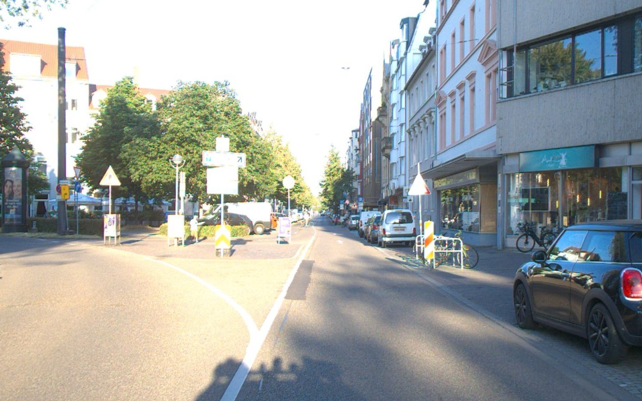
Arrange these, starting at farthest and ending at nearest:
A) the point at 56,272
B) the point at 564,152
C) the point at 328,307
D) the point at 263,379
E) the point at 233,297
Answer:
1. the point at 564,152
2. the point at 56,272
3. the point at 233,297
4. the point at 328,307
5. the point at 263,379

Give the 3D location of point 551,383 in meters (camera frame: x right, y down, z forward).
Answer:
(2.15, 1.63, 6.77)

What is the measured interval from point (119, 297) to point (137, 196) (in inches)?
2059

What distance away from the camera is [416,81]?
5744 centimetres

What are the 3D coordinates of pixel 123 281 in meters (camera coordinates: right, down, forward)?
(-4.52, 1.78, 17.07)

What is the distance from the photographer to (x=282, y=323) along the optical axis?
10.5 meters

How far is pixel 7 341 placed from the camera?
9263 mm

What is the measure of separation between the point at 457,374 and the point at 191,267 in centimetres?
1465

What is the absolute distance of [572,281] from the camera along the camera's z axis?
27.1 ft

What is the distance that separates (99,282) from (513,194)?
57.1 ft

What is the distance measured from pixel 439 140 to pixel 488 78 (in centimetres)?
1343

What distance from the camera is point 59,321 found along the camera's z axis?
35.5ft

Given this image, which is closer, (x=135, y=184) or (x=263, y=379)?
(x=263, y=379)

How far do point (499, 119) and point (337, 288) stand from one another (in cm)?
1542

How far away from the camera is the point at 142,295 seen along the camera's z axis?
14.3 m

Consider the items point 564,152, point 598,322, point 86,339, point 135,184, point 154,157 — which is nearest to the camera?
point 598,322

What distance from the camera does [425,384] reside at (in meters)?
6.66

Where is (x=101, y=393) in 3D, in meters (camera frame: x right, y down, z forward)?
(-1.91, 1.61, 6.48)

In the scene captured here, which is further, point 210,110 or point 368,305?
point 210,110

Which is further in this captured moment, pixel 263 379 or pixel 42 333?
pixel 42 333

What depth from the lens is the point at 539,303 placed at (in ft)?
31.8

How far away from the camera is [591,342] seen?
8.78 m

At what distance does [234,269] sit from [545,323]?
40.2 ft
